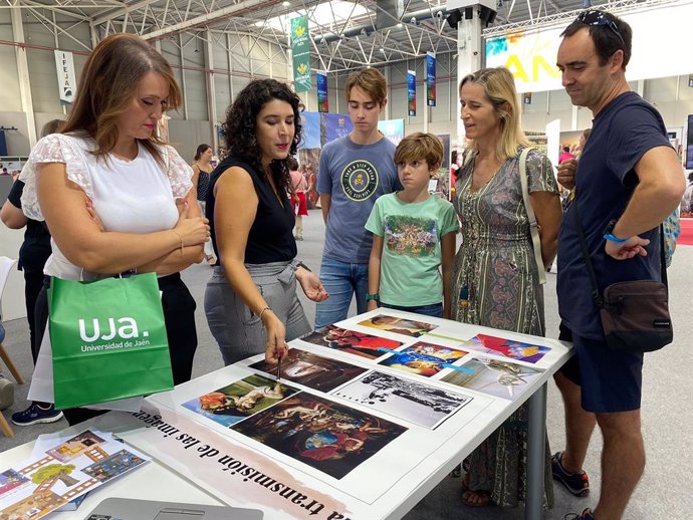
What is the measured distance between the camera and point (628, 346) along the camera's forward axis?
1.32 meters

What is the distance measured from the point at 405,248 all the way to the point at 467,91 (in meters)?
0.60

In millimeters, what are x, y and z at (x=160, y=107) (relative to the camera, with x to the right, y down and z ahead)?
(-444, -363, 1220)

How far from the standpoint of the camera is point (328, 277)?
86.7 inches

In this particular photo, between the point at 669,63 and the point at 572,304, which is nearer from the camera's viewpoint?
the point at 572,304

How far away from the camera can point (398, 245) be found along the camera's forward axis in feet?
6.39

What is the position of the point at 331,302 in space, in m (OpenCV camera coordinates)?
(-0.06, 0.18, 2.17)

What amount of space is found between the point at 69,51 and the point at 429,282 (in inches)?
554

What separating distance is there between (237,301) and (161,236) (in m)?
0.39

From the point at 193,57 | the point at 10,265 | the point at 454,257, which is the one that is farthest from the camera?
the point at 193,57

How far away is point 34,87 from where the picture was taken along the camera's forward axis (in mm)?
12523

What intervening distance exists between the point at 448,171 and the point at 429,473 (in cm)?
1020

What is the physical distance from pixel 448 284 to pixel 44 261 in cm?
197

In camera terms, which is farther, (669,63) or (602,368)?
(669,63)

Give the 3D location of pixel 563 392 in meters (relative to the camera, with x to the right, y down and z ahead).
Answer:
(0.75, 0.46, 1.77)

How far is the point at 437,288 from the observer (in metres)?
1.93

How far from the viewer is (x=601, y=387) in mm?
1418

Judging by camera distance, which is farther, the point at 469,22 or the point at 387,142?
the point at 469,22

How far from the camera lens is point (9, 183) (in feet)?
16.3

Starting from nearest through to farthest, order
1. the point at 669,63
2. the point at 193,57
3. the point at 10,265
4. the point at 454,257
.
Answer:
the point at 454,257, the point at 10,265, the point at 669,63, the point at 193,57

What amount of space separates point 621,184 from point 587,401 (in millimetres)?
610

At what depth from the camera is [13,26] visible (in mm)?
11938

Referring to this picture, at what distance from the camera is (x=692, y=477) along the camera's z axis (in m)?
1.99
